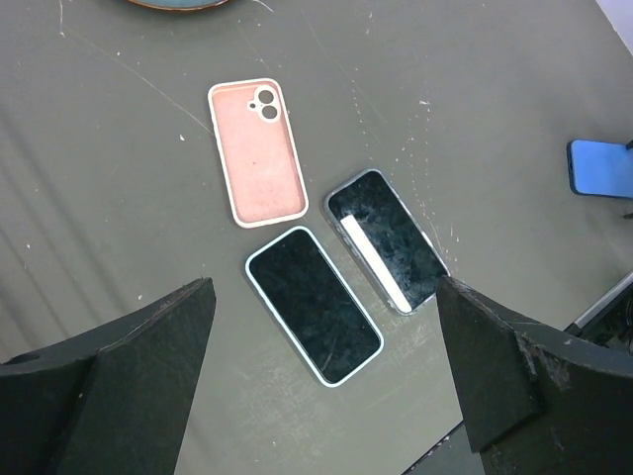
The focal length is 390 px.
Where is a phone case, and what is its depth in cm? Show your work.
Pixel: (251, 277)
Edges: (283, 328), (347, 284)
Size in the image = sqrt((347 - 283)**2 + (328 - 284)**2) = 78 px
Real size ~ 7.6 cm
Depth = focal length * real size / size in the image = 390 * 7.6 / 78 = 38.0 cm
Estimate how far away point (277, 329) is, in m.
0.377
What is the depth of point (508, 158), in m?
0.464
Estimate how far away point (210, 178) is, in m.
0.387
